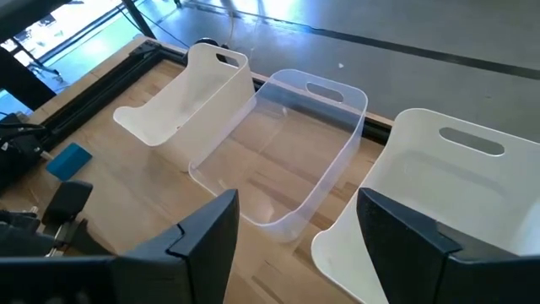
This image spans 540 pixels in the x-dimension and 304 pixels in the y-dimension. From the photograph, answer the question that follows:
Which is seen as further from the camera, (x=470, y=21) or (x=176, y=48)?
(x=470, y=21)

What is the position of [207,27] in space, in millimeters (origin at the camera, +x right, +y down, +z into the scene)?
(-637, -1172, 2550)

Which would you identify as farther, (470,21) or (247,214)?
(470,21)

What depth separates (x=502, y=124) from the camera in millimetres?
1258

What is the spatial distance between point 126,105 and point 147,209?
0.278 metres

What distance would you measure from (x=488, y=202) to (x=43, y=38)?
371.2 centimetres

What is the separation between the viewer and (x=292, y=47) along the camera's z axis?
2.038 metres

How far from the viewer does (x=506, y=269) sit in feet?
0.151

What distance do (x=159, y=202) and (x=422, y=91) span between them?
1.530 m

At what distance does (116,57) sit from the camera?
0.689 meters

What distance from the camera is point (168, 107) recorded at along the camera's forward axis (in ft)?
1.587

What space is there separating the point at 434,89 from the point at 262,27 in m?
1.459

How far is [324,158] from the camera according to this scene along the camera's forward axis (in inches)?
14.65

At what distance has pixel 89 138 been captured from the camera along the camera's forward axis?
532 mm

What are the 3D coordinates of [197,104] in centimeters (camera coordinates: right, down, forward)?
(-14.2, -8.9, 50.2)

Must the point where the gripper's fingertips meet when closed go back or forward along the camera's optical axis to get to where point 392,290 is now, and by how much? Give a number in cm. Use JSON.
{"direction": "back", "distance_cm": 2.8}

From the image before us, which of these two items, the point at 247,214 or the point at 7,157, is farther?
the point at 7,157

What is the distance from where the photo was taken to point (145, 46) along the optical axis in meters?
0.657

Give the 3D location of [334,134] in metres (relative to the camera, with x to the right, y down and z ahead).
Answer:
(0.085, -0.025, 0.389)

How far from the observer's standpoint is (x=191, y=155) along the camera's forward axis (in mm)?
397

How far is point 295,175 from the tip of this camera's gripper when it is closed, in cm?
25.9

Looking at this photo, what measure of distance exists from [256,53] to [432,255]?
2.191 m

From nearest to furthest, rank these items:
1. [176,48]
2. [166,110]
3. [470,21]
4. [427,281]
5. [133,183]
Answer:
[427,281] → [133,183] → [166,110] → [176,48] → [470,21]

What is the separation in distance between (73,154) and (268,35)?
2.020 meters

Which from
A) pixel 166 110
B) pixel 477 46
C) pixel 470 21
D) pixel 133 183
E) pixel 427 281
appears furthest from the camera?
pixel 470 21

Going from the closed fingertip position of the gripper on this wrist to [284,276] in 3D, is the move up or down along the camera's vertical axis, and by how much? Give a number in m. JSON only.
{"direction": "down", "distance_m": 0.116}

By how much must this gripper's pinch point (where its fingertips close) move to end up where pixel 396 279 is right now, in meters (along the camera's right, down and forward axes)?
(0.025, 0.018, -0.030)
